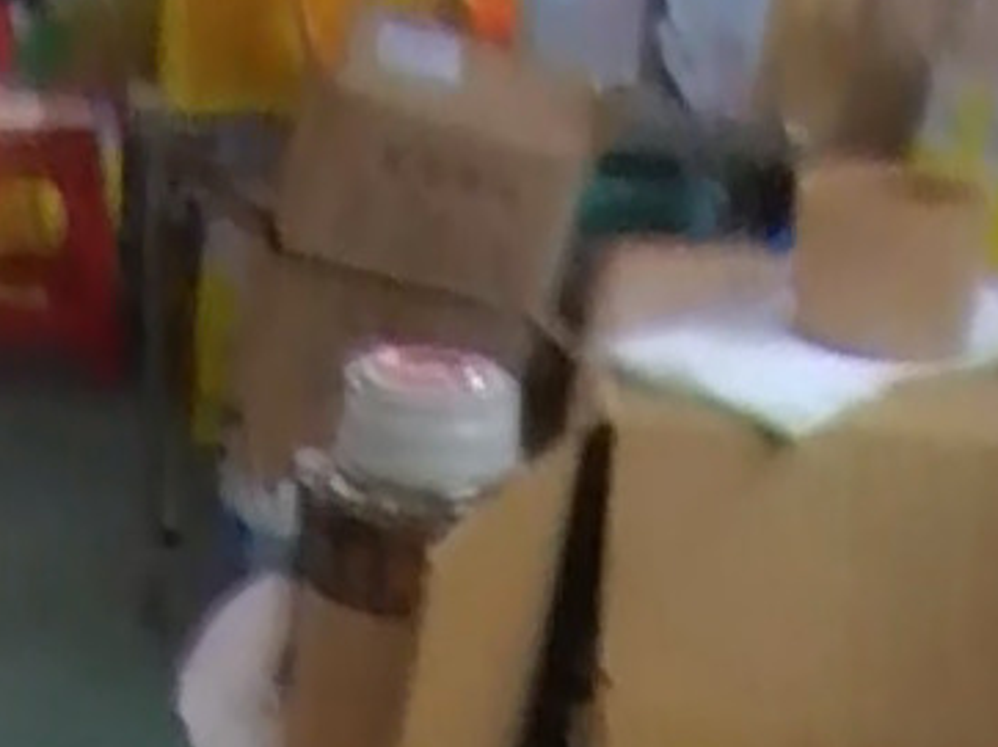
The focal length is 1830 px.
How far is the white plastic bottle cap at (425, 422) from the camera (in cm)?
56.2
